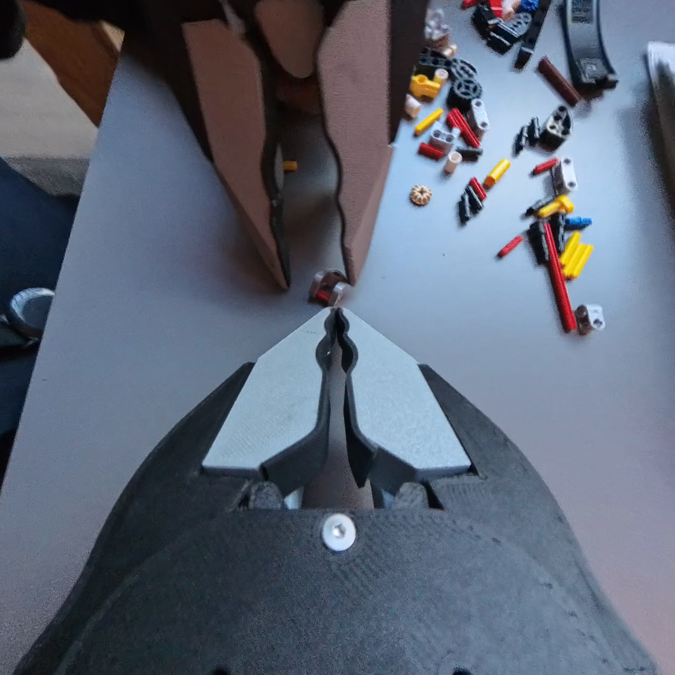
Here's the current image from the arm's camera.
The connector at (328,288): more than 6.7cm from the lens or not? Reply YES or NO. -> YES
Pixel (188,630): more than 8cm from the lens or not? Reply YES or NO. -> NO
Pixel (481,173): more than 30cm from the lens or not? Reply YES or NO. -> NO
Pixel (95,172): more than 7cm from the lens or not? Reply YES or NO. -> YES
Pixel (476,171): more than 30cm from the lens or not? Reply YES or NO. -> NO
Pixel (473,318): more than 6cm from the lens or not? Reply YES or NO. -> YES
